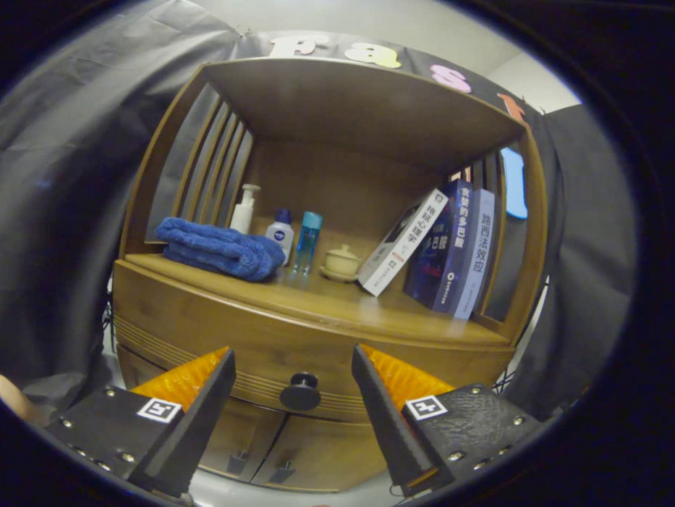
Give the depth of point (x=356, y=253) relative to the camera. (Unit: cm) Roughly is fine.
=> 57
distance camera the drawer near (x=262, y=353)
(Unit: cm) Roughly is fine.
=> 20
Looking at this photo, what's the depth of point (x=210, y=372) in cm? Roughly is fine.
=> 10
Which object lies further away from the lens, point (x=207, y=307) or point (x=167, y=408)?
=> point (x=207, y=307)
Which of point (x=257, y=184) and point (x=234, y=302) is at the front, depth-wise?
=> point (x=234, y=302)
